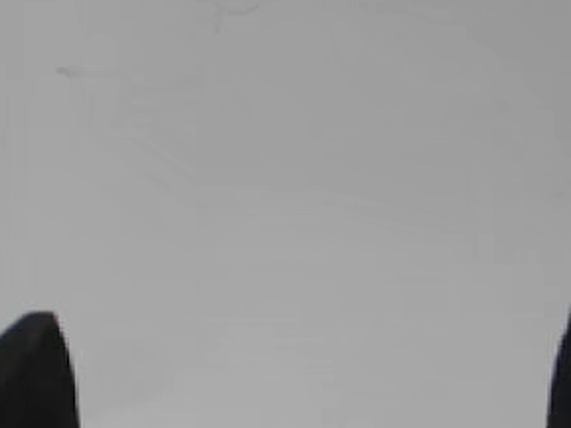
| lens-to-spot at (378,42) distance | 38 cm |
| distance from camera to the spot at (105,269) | 32 cm |
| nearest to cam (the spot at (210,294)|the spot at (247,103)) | The spot at (210,294) |
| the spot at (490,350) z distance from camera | 29 cm |
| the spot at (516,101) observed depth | 36 cm |
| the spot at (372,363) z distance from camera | 29 cm |
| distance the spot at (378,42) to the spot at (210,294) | 14 cm |
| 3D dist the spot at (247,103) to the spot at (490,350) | 14 cm |
